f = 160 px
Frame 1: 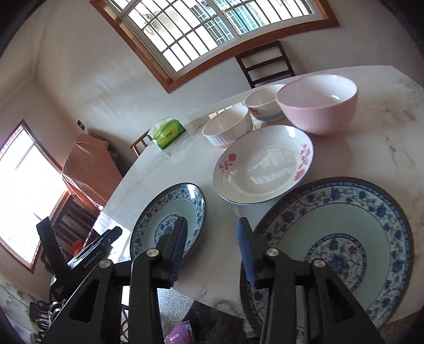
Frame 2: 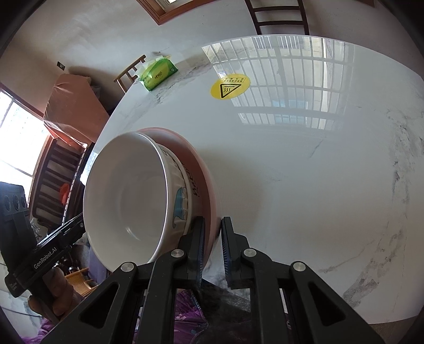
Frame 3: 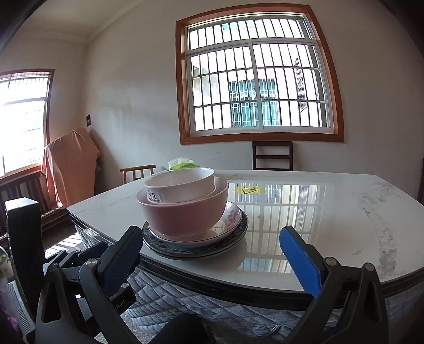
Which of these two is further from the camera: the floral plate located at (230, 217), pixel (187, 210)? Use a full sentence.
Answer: From the camera's viewpoint, the farther of the floral plate located at (230, 217) and pixel (187, 210) is the floral plate located at (230, 217).
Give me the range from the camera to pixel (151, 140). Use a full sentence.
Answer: The range from the camera to pixel (151, 140) is 165.9 cm.
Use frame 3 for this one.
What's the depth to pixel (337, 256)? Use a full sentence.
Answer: The camera is separated from pixel (337, 256) by 17.5 cm.
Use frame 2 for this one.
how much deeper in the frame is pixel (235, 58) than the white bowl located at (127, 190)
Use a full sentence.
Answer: Subtracting the depth of the white bowl located at (127, 190) from that of pixel (235, 58) gives 22.2 cm.
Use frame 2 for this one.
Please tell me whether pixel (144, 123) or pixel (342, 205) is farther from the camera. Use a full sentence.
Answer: From the camera's viewpoint, the farther of pixel (144, 123) and pixel (342, 205) is pixel (144, 123).
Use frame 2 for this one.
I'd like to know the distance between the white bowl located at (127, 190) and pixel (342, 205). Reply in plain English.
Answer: Straight-line distance, the white bowl located at (127, 190) to pixel (342, 205): 26.0 cm.
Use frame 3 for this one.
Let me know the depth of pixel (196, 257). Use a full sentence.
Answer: Relative to the camera, pixel (196, 257) sits at a depth of 20.1 cm.
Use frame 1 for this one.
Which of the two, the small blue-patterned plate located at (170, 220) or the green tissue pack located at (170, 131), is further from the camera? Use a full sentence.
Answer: Of the small blue-patterned plate located at (170, 220) and the green tissue pack located at (170, 131), the one sitting further away is the green tissue pack.
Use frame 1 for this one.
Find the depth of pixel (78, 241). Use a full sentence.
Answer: Relative to the camera, pixel (78, 241) sits at a depth of 183.1 cm.
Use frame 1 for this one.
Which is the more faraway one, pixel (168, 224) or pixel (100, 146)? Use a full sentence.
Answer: Depth comparison of pixel (168, 224) and pixel (100, 146): the farther is pixel (100, 146).
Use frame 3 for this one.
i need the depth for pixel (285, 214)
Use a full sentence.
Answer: The range from the camera to pixel (285, 214) is 33.9 cm.
